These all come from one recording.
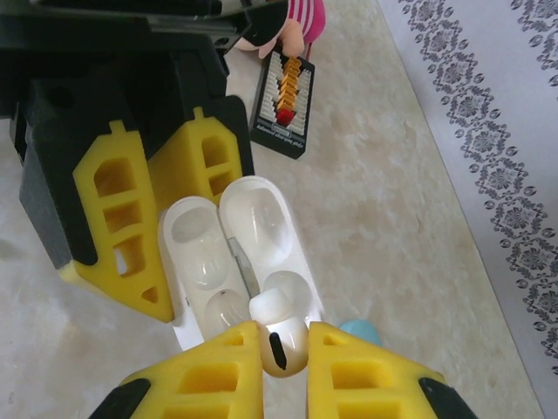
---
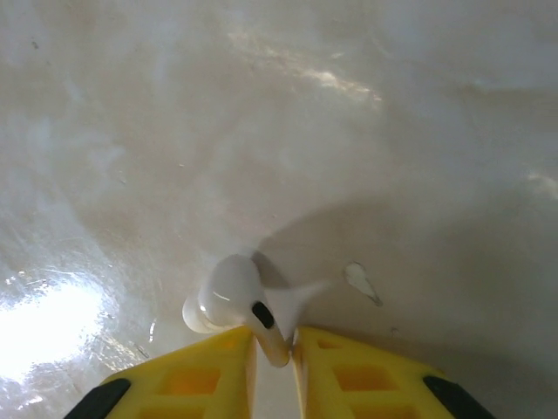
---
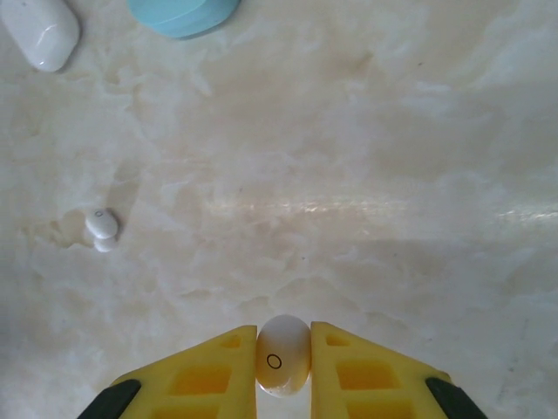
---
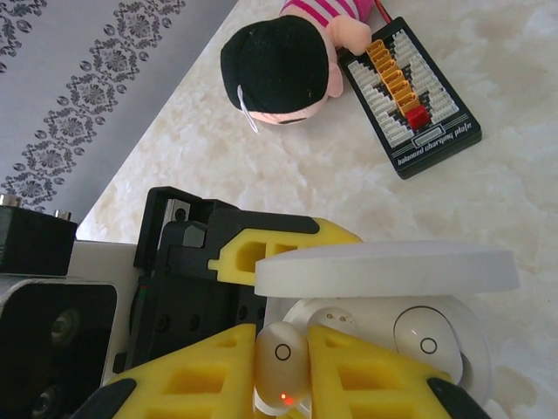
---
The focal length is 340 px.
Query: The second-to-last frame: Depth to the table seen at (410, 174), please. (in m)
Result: Approx. 0.149 meters.
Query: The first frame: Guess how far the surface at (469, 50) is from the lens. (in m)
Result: Approx. 0.508 meters.
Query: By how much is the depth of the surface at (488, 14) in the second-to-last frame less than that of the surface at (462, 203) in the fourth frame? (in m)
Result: 0.125 meters.
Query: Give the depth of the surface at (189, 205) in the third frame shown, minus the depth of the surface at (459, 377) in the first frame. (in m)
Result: -0.224 meters.
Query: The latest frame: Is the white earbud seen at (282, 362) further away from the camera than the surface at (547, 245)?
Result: No.
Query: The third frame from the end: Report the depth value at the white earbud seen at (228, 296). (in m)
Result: Approx. 0.089 meters.
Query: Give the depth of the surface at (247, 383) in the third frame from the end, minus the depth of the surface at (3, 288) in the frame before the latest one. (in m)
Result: -0.216 meters.
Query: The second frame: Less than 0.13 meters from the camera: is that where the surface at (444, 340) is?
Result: Yes.
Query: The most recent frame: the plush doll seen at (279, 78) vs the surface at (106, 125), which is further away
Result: The surface at (106, 125).
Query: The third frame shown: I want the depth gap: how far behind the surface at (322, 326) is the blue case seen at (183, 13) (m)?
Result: Approx. 0.078 meters.
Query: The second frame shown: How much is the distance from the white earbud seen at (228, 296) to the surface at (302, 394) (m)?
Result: Approx. 0.030 meters.
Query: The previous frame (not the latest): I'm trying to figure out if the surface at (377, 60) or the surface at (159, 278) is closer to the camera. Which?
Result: The surface at (377, 60).
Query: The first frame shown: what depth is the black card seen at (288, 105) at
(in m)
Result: Approx. 0.401 meters.
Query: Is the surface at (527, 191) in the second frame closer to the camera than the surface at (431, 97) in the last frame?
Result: Yes.
